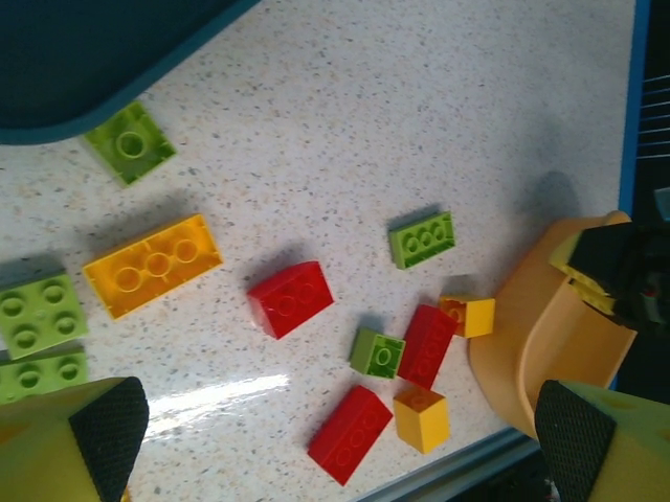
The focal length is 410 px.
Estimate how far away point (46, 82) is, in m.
0.19
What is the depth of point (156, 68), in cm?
16.6
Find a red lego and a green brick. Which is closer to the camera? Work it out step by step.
Red lego: at (354, 426), depth ≈ 29.6 cm
Green brick: at (131, 143), depth ≈ 19.9 cm
Compare the depths: 19.9 < 29.6
Closer: green brick
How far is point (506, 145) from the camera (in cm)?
40.6
